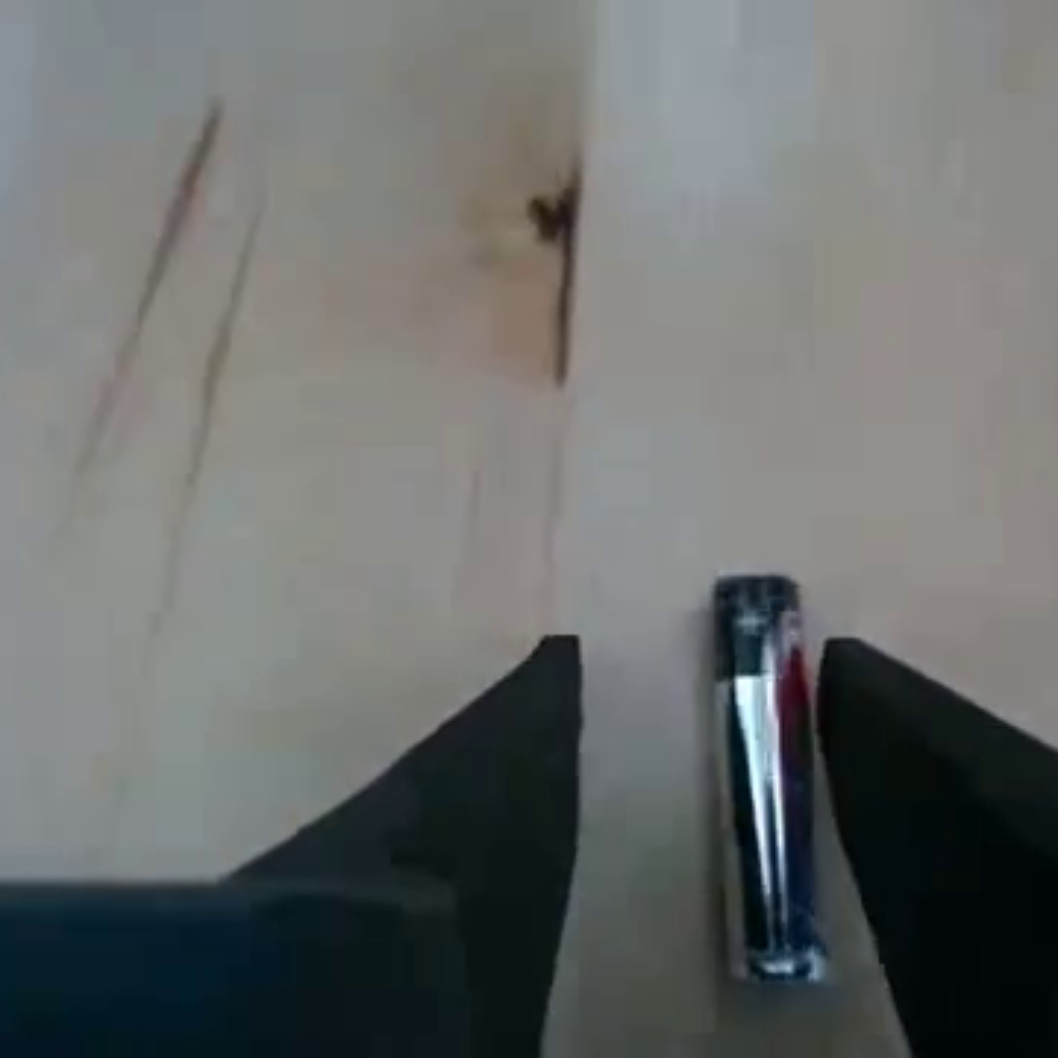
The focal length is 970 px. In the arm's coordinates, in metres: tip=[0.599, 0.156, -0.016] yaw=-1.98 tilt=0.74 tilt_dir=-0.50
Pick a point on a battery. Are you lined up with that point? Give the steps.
Battery: pixel (765, 771)
Spot straight below the gripper: (716, 694)
Offset right in the image ~ 0.003 m
Offset up in the image ~ -0.011 m
Image right, in the arm's axes = (cos(yaw), sin(yaw)) = (cos(-1.98), sin(-1.98)) = (-0.398, -0.917)
Image up, in the arm's axes = (-sin(yaw), cos(yaw)) = (0.917, -0.398)
Move = offset right * image right + offset up * image up = 0.003 * (-0.398, -0.917) + (-0.011) * (0.917, -0.398) = (-0.011, 0.002) m
New position = tip + move = (0.599, 0.156) + (-0.011, 0.002) = (0.588, 0.158) m
Length of the move = sqrt((-0.011)**2 + 0.002**2) = 0.011 m
Lined up (within 0.02 m)? 0.011 < 0.02, so yes
